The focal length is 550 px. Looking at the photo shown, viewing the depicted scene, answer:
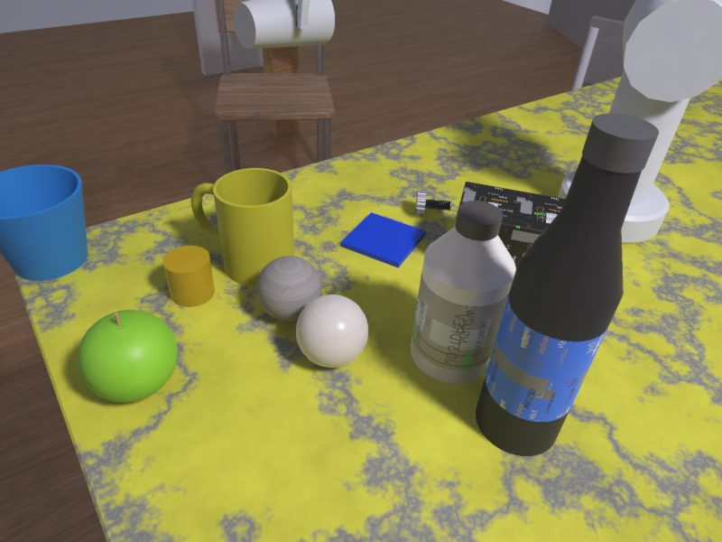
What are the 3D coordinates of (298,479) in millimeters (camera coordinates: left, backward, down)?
(41, -360, 137)

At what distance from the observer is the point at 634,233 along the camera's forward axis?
57.8 cm

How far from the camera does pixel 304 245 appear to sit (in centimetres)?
56.1

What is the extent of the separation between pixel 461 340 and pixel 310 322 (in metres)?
0.112

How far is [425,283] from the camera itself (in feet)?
1.293

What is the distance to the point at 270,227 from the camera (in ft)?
1.547

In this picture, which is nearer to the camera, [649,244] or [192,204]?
[192,204]

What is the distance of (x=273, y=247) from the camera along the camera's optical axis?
1.593 feet

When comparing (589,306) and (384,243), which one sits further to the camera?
(384,243)

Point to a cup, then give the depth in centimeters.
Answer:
(45, 231), 46.4 centimeters

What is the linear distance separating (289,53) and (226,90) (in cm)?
65.9

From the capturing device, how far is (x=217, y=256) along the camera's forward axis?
54.1 centimetres

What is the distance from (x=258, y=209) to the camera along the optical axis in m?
0.456

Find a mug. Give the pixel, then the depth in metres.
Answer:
(249, 225), 0.464 metres

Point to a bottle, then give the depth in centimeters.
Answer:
[462,296], 37.3 centimeters

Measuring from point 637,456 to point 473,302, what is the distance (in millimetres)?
161

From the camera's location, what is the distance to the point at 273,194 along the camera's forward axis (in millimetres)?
517

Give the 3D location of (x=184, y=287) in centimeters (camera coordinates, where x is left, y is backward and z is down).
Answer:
(15.1, -46.8, 1.4)

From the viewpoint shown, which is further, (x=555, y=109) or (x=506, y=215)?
(x=555, y=109)

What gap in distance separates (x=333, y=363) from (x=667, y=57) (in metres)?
0.393
